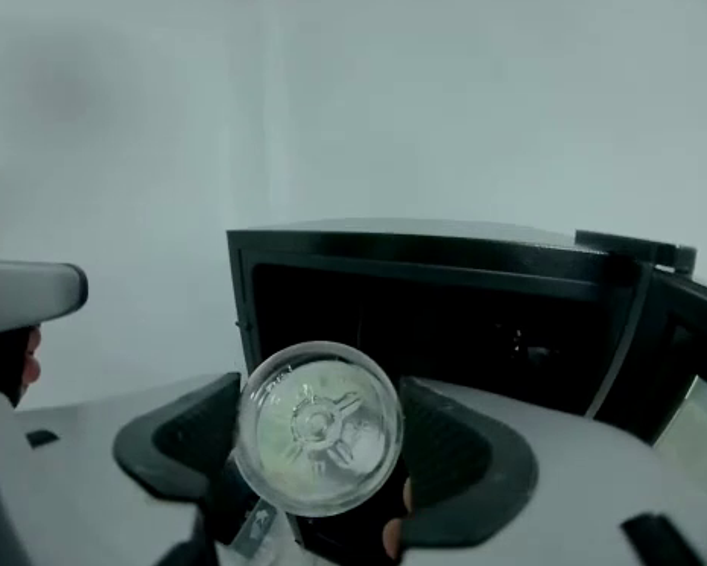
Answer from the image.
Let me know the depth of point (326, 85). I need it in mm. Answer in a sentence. Point (326, 85) has a depth from the camera of 439 millimeters.
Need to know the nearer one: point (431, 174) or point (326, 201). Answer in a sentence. The nearer to the camera, of point (431, 174) and point (326, 201), is point (431, 174).
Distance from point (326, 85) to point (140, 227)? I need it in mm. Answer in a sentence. distance from point (140, 227) to point (326, 85) is roughly 542 millimeters
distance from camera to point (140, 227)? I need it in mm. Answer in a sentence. From where the picture was taken, point (140, 227) is about 358 millimeters away.
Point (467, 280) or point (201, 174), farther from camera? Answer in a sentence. Of point (467, 280) and point (201, 174), the more distant from the viewpoint is point (201, 174).
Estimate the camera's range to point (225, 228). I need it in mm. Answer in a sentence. In camera coordinates, point (225, 228) has a depth of 569 millimeters.
